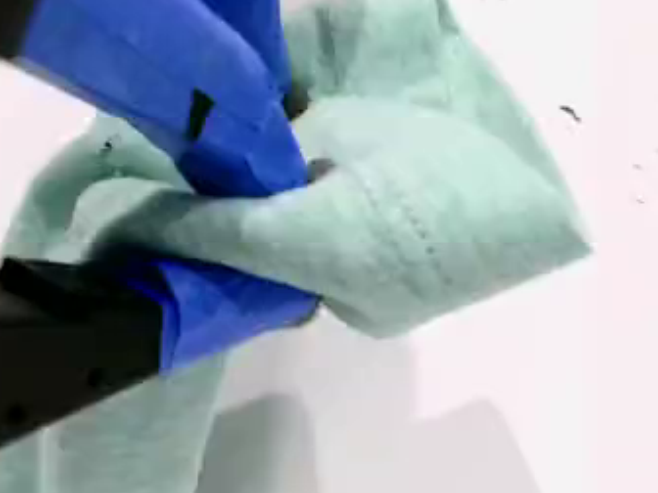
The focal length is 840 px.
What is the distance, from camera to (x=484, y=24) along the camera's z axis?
31.4 centimetres

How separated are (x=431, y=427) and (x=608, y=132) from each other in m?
0.118

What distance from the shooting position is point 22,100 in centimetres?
37.9

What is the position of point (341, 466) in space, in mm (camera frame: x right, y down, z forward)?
(3, 61, 207)

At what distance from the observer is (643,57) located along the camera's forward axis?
27.4cm

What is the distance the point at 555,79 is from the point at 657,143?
0.050m

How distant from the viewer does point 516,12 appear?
0.314 meters

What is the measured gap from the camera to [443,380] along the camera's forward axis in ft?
0.705

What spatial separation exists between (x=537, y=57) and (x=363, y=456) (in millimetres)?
168

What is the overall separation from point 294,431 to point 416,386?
0.034 meters

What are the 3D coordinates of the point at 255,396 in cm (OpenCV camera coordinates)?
(-2.0, 4.6, 23.2)

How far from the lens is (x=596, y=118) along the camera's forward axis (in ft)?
0.860

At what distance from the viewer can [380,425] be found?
21.2 centimetres

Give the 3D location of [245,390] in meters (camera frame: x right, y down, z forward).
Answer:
(-0.023, 0.044, 0.234)

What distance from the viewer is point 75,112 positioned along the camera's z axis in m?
0.361

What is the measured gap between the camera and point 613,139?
254 mm
